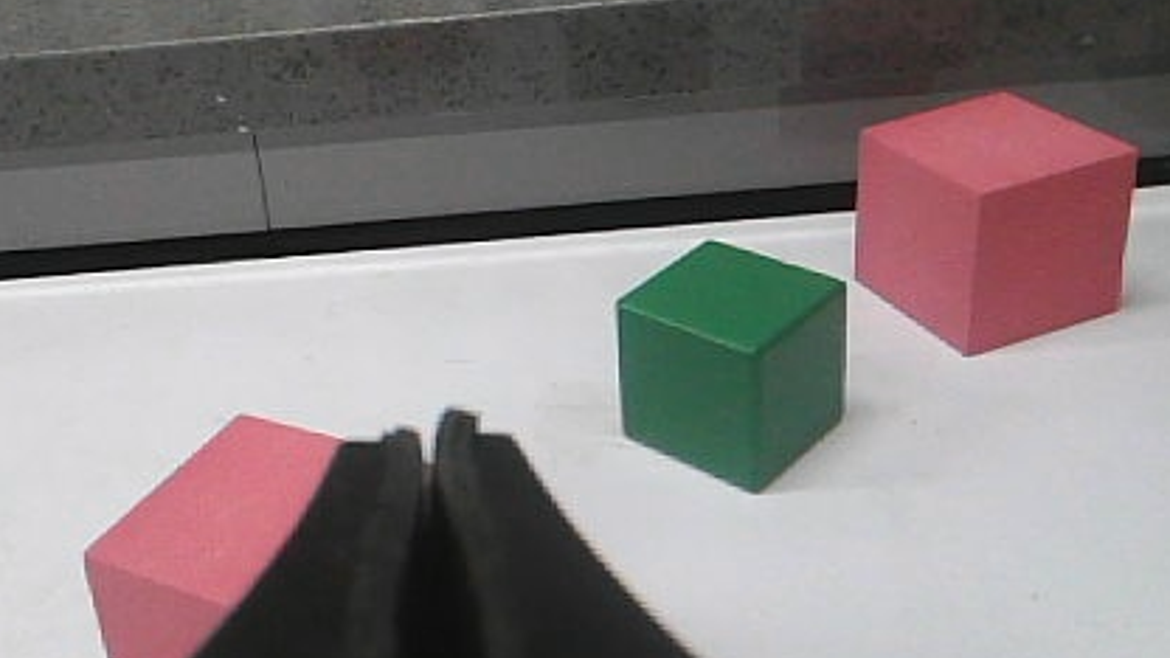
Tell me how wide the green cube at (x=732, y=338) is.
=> 65 mm
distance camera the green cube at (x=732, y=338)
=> 385 mm
